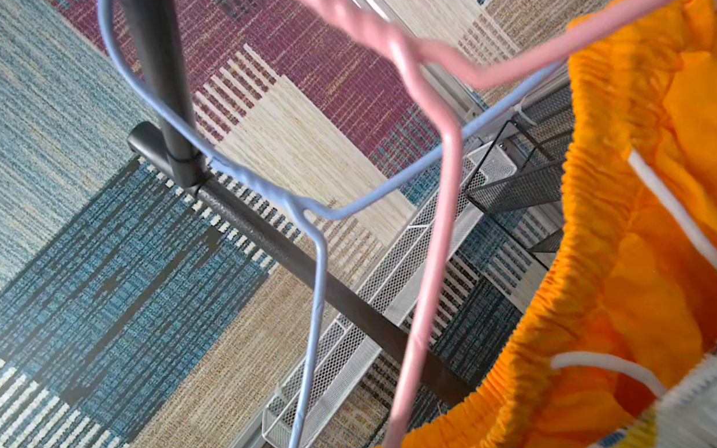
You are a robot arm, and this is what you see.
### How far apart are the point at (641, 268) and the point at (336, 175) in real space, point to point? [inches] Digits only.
18.3

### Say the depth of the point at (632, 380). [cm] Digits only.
13.7

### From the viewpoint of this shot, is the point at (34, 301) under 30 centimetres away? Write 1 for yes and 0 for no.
0

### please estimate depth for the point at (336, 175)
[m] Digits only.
0.575

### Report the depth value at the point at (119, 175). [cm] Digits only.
52.0

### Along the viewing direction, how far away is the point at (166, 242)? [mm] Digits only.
524

